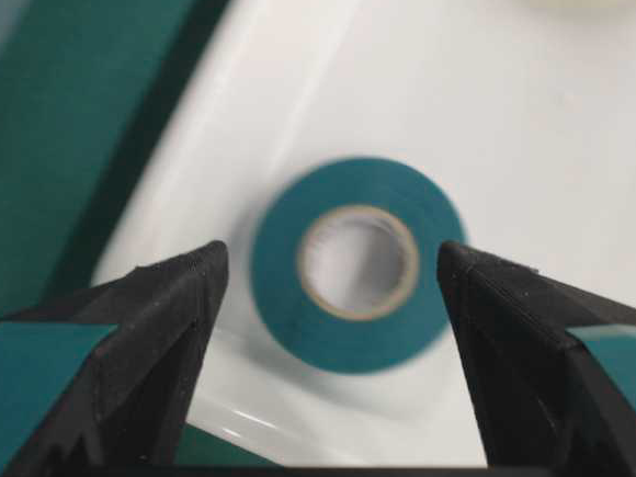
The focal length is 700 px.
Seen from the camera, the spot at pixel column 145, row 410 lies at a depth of 131 mm.
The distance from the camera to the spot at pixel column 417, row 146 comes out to 242 mm.
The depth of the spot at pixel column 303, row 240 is 219 mm.
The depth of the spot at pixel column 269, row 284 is 217 mm.
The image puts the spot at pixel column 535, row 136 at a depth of 239 mm.
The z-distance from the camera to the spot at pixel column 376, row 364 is 210 mm.
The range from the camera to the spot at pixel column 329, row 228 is 225 mm.
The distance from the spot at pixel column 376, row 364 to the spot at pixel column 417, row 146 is 79 mm.
